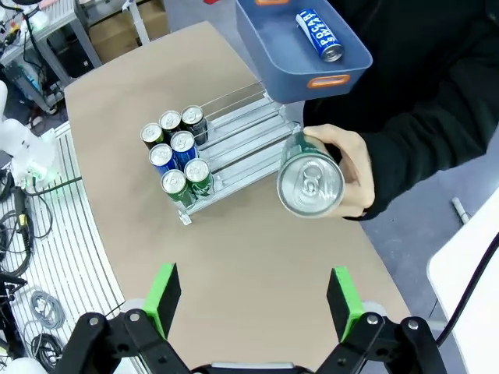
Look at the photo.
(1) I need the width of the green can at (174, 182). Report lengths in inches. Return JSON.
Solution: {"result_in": 1.8}
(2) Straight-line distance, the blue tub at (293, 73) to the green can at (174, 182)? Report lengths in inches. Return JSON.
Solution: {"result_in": 12.1}
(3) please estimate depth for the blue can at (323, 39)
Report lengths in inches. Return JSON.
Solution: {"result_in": 19.0}
